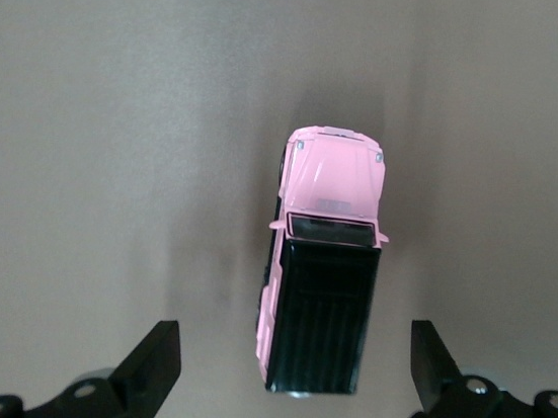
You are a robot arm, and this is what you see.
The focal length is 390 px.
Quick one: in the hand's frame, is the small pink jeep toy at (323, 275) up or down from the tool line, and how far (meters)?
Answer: Up: 0.02m
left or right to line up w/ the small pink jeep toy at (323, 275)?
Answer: Right
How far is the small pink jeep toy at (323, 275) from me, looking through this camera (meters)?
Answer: 0.17m
